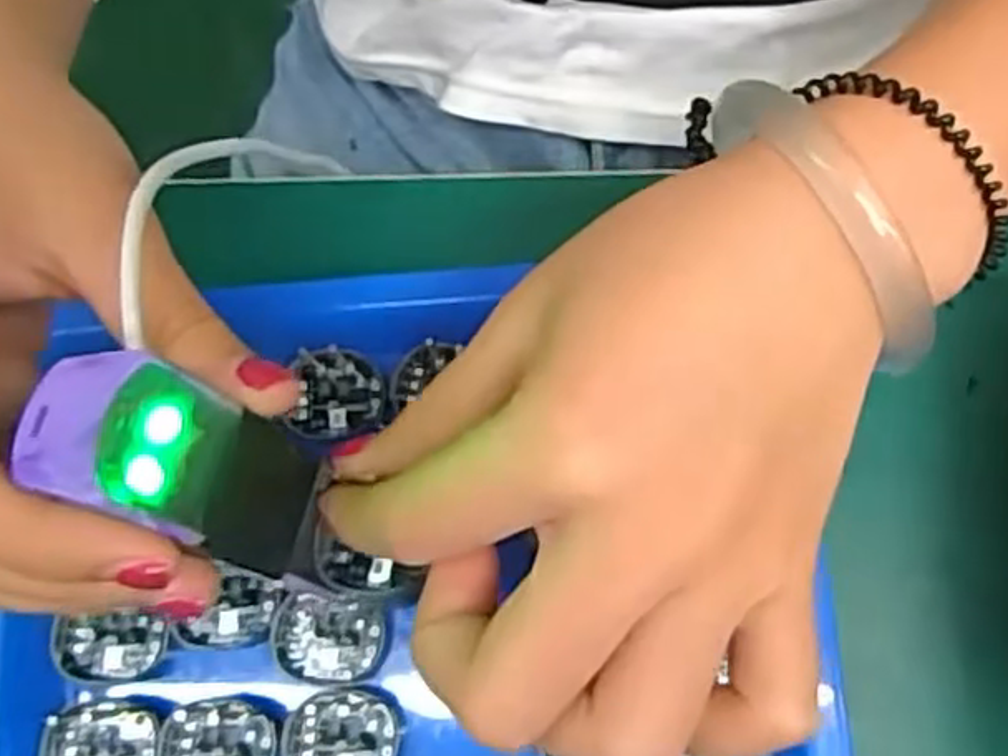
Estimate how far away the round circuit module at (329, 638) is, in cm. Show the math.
Edge pixels: (270, 638), (388, 638)
True size ≈ 3.1 cm
Size in pixels = 388 - 270 = 118 px
Focal length ≈ 1080 px
Distance = focal length × true size / size in pixels = 1080 × 3.1 / 118 = 28.4 cm
